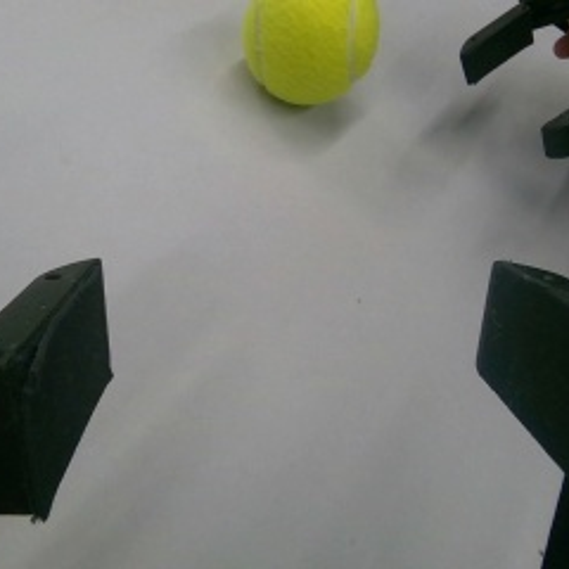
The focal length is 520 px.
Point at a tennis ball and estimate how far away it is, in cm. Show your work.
Position in the image: (309, 39)
Endpoints: (245, 52), (373, 52)
Apparent size = 373 − 245 = 128 px
True size ≈ 6.1 cm
Depth = focal length × true size ÷ apparent size = 520 × 6.1 ÷ 128 = 24.8 cm
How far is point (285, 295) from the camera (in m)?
0.22
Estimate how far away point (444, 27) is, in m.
0.36
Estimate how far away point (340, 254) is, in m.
0.24
